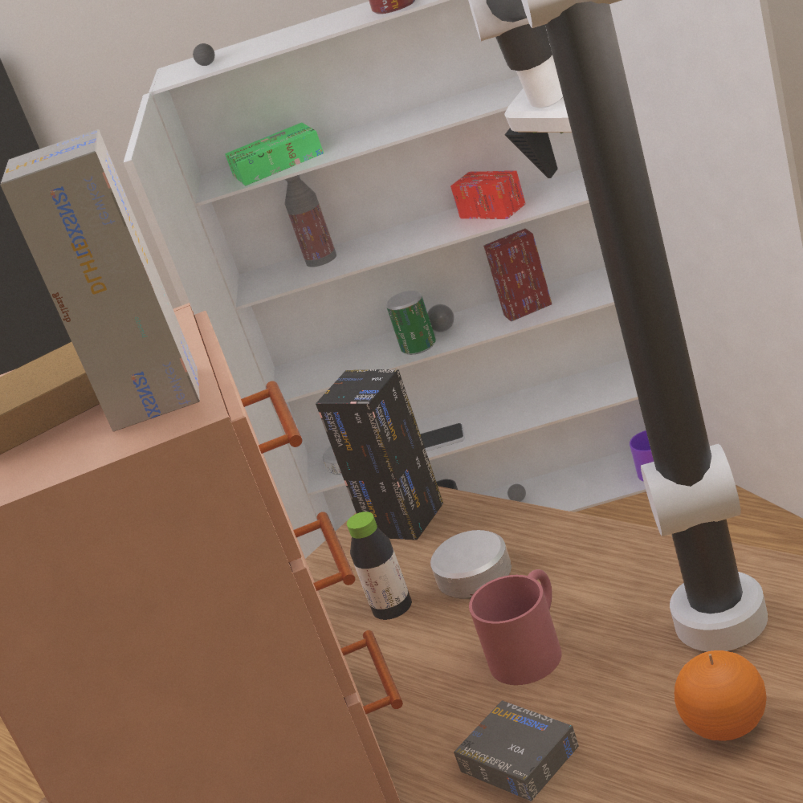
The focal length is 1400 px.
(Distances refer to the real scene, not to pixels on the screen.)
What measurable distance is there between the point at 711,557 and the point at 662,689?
133 millimetres

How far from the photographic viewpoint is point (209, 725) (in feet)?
3.778

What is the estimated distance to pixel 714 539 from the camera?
1.284 metres

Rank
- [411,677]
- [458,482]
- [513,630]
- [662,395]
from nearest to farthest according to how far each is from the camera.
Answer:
[662,395] < [513,630] < [411,677] < [458,482]

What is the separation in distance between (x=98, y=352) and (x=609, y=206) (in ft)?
1.388

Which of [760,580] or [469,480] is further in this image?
[469,480]

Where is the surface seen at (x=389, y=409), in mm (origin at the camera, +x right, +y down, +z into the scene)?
(-13, 10, 1593)

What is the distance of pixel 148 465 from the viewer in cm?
104.6

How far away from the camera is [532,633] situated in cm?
134.4

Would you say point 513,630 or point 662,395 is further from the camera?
point 513,630

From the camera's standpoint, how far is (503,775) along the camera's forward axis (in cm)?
123.7

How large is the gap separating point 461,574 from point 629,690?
251mm

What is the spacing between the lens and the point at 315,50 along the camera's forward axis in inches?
104.22

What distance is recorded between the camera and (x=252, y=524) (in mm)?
1088

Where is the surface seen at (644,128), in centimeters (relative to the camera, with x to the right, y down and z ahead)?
(44.3, -49.8, 254.7)

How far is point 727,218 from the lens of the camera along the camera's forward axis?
2454 mm

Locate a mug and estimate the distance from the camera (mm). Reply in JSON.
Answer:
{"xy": [521, 637], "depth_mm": 1341}

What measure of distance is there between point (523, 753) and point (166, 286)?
272.1cm
